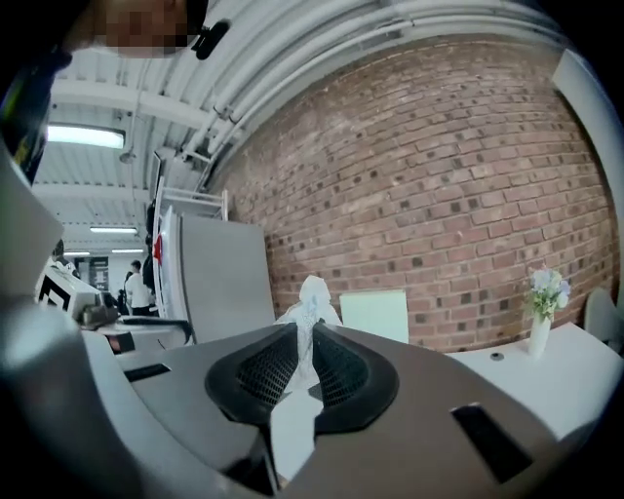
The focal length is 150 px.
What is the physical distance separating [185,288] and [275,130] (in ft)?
3.948

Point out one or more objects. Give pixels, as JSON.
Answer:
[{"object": "small flower vase", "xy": [543, 311]}, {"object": "crumpled white paper", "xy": [313, 295]}]

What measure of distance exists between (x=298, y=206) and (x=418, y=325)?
2.725 ft

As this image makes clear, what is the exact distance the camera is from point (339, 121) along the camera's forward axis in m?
0.655

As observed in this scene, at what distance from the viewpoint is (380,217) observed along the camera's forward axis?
58.1cm

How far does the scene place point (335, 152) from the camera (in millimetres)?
680

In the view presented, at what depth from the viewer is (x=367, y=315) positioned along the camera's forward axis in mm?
494

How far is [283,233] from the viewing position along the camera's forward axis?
2.925 feet

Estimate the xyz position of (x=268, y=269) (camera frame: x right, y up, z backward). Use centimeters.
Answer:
(-29.2, -13.1, -97.5)

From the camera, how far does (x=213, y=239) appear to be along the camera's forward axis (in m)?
0.618

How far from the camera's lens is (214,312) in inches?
21.94

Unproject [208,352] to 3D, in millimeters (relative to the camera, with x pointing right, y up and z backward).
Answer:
(-53, -53, -57)

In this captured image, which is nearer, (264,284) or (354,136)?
(354,136)

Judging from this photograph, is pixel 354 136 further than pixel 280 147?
No

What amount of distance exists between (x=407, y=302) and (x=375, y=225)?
13.70 inches

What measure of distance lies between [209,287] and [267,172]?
853 mm

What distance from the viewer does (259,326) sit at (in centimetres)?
74.9

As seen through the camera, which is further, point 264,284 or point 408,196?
point 264,284
